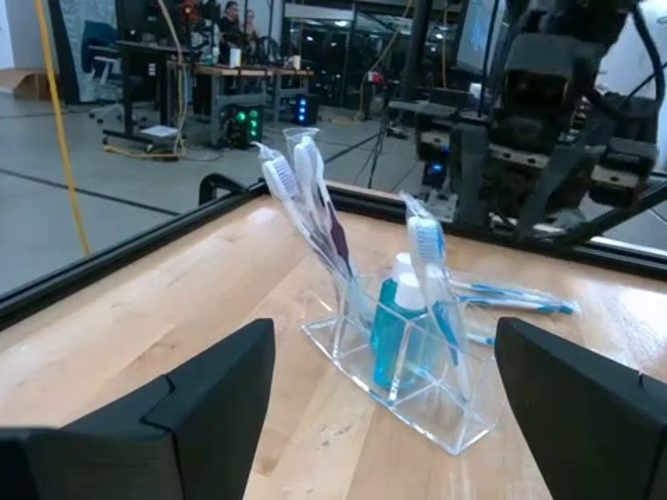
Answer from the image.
which of the spot at pixel column 114, row 161 and the spot at pixel column 582, row 247 does the camera see from farther away
Tell me briefly. -> The spot at pixel column 114, row 161 is further away.
From the camera's point of view, is the spot at pixel column 282, row 72 more than 210 centimeters away? Answer yes or no. -> Yes
Report the depth value at the spot at pixel column 214, row 77. Round it. Tell me briefly. -> Roughly 346 centimeters from the viewpoint.
Identify the one closer to the camera: the spot at pixel column 189, row 252 or the spot at pixel column 263, row 192. Tell me briefly. -> The spot at pixel column 189, row 252 is closer.
